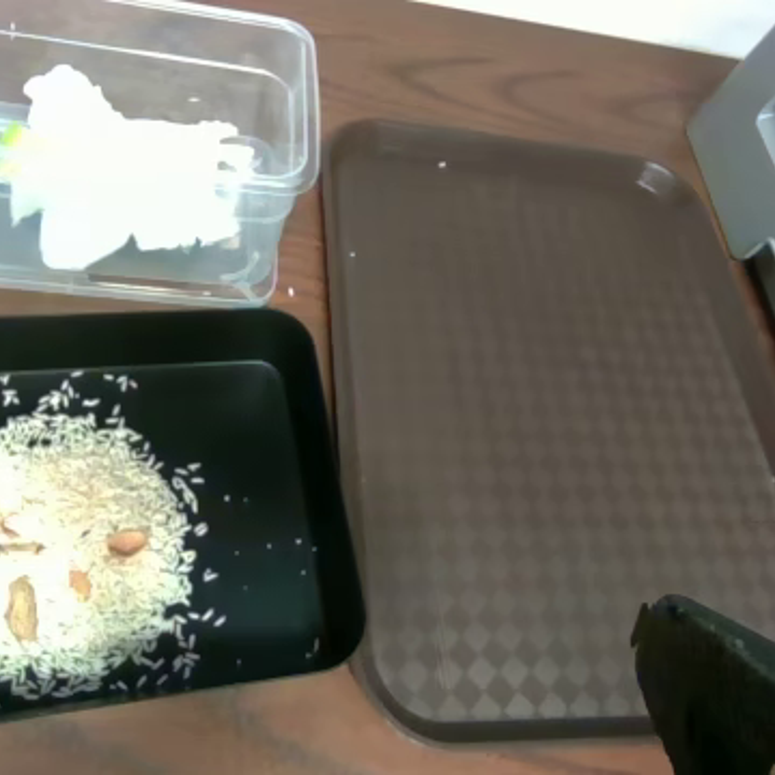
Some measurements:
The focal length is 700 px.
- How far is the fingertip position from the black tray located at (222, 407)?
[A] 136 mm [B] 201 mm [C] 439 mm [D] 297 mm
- D
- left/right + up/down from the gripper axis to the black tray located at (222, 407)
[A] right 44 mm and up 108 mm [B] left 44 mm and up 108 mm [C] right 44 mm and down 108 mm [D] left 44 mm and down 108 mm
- D
